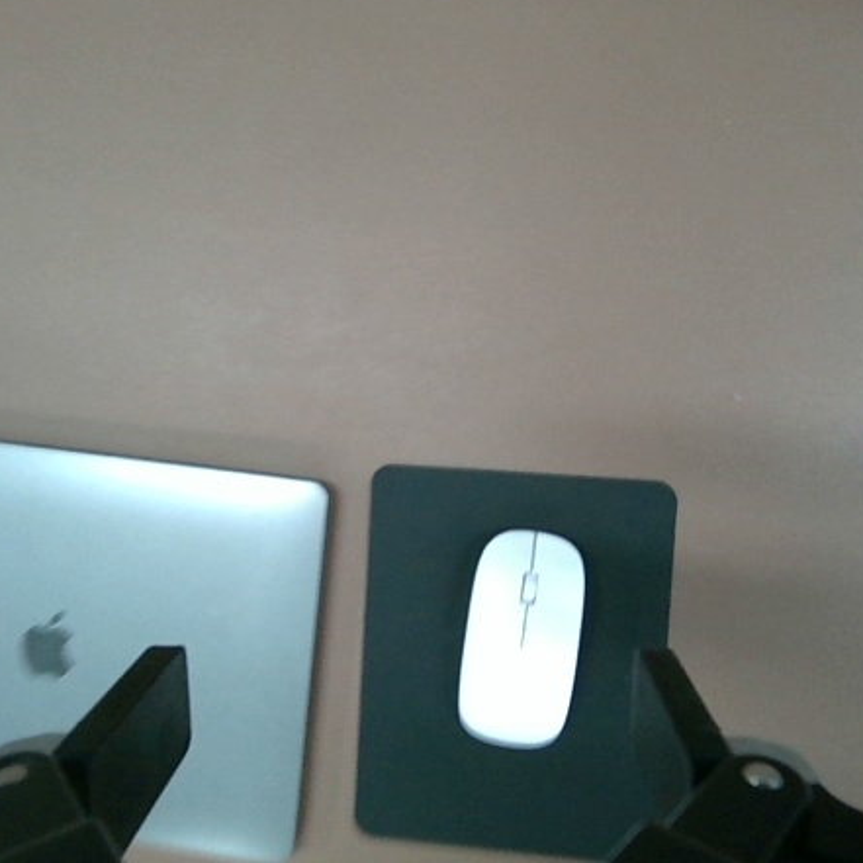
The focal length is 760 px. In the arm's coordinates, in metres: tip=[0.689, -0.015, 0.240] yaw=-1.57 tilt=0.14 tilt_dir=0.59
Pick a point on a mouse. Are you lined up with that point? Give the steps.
Mouse: pixel (523, 623)
Spot straight below the gripper: (475, 528)
Gap right in the image ≈ 0.025 m
Gap up in the image ≈ -0.047 m
Image right, in the arm's axes = (cos(yaw), sin(yaw)) = (cos(-1.57), sin(-1.57)) = (0.001, -1.000)
Image up, in the arm's axes = (-sin(yaw), cos(yaw)) = (1.000, 0.001)
Move = gap right × image right + gap up × image up = 0.025 × (0.001, -1.000) + (-0.047) × (1.000, 0.001) = (-0.047, -0.025) m
New position = tip + move = (0.689, -0.015) + (-0.047, -0.025) = (0.642, -0.040) m
Length of the move = √((-0.047)² + (-0.025)²) = 0.053 m
Lined up (within 0.02 m)? 0.053 ≥ 0.02, so no
